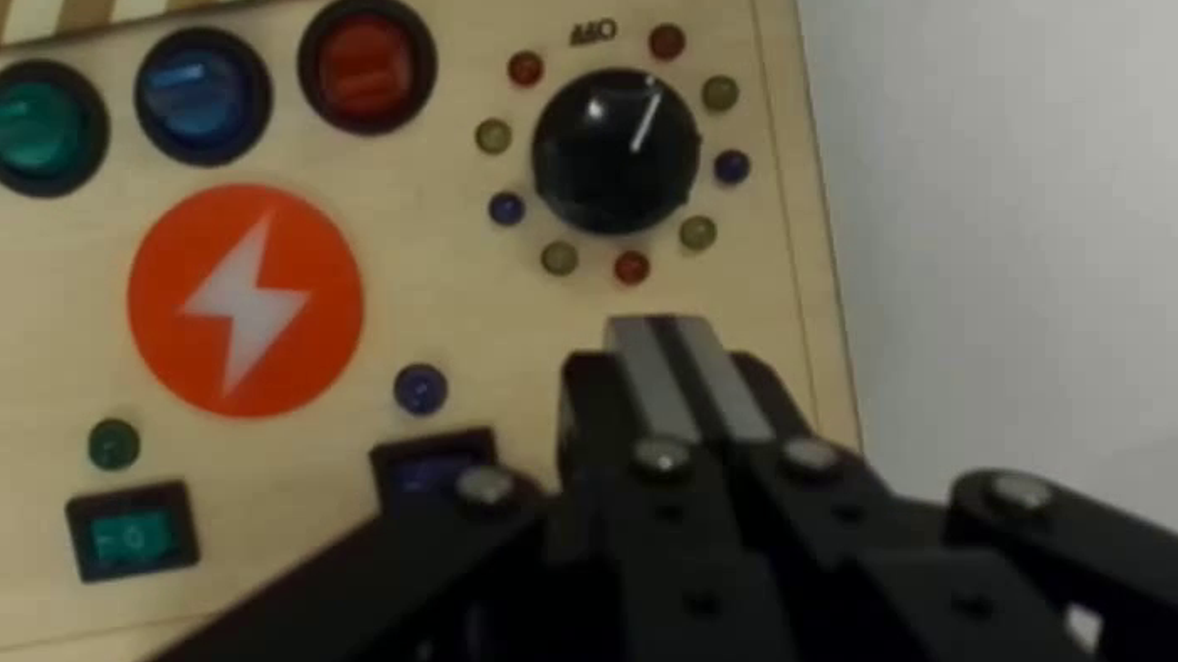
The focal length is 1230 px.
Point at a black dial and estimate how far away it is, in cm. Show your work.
Position in the image: (617, 143)
Endpoints: (531, 151), (699, 151)
Size in pixels = 699 − 531 = 168 px
Real size ≈ 2.6 cm
Distance from the camera = focal length × real size / size in pixels = 1230 × 2.6 / 168 = 19.0 cm
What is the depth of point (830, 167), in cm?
22.9
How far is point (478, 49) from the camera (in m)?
0.201
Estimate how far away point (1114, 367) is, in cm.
23.2
